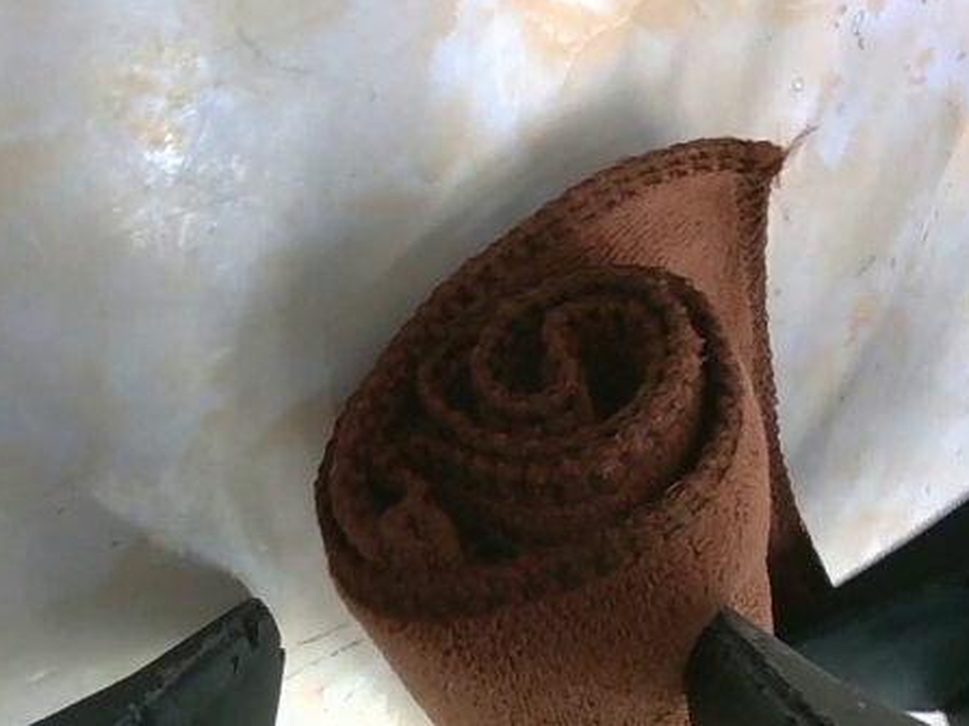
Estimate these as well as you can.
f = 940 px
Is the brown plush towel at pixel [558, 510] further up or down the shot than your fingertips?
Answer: up
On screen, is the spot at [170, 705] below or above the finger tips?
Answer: below
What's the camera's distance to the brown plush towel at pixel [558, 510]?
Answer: 12.5 cm
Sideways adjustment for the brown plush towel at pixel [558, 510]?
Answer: 1.1 cm to the right
